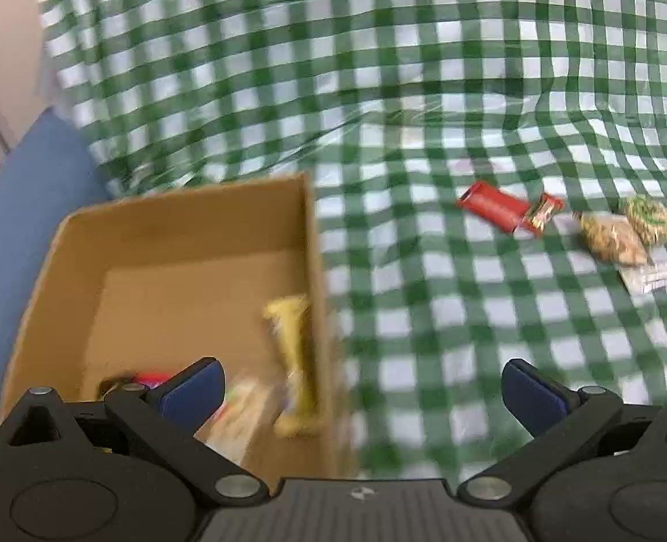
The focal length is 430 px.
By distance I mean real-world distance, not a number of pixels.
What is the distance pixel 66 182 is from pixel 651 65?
90.3 cm

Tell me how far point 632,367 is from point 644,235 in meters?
0.177

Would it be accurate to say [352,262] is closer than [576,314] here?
No

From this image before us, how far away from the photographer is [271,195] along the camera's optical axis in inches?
16.02

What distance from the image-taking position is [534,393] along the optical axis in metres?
0.107

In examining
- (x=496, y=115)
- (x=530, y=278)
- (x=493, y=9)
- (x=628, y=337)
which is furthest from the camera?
(x=496, y=115)

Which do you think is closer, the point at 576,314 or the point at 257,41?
the point at 576,314

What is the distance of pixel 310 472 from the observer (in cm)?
31.7

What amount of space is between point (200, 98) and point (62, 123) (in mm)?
214

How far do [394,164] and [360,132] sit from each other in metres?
0.069

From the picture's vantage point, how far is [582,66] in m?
0.531

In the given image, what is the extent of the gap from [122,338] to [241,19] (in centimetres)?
43.9

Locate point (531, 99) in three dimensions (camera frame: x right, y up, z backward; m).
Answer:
(0.292, 0.257, -0.550)

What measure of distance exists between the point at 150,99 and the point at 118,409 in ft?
1.830

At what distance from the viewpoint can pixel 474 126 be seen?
577 mm

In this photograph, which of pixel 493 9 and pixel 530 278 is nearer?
pixel 530 278

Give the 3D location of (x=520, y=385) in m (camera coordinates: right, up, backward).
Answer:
(0.056, -0.035, -0.117)

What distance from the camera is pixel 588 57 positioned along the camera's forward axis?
1.715 feet

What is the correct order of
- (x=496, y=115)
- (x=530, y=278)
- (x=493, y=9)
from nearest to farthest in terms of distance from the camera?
(x=530, y=278) < (x=493, y=9) < (x=496, y=115)

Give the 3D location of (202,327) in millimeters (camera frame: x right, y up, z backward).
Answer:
(-134, -58, -420)

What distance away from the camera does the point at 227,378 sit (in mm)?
383

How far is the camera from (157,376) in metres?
0.379

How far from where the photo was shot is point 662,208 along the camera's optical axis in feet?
1.444
